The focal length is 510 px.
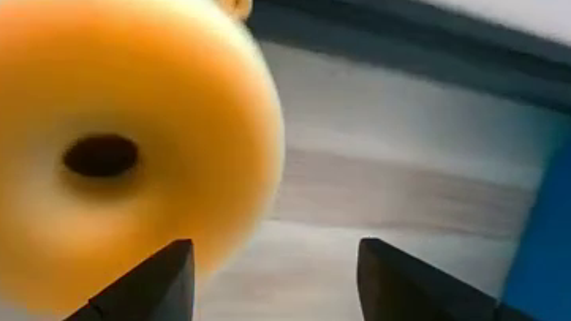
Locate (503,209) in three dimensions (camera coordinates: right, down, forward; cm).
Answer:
(8.0, 1.8, 19.7)

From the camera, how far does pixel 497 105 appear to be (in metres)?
0.184

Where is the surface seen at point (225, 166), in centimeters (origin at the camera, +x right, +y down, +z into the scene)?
(-1.2, 0.1, 10.4)

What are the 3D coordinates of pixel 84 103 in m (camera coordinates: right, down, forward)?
(-0.036, -0.010, 0.089)

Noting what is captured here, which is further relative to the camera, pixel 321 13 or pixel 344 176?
pixel 344 176

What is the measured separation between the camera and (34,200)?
94 mm

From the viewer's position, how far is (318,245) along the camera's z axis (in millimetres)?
165

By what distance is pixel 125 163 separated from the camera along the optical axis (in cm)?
10.8

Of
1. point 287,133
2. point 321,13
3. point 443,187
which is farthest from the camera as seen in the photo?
point 443,187

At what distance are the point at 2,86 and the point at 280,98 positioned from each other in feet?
0.269

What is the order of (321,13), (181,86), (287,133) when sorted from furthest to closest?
(287,133)
(321,13)
(181,86)

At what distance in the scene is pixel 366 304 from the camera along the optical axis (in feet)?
0.340

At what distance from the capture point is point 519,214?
20.2 cm

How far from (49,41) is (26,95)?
1.0 centimetres

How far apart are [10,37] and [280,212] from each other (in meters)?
0.096

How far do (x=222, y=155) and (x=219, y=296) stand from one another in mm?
67

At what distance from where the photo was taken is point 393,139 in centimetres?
16.9

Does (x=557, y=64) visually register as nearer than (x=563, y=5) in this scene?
Yes

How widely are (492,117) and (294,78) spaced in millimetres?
78

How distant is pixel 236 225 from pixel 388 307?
3.7 cm

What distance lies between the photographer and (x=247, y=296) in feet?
0.519

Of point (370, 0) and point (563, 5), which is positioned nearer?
point (370, 0)

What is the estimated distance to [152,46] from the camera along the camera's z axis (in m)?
0.087
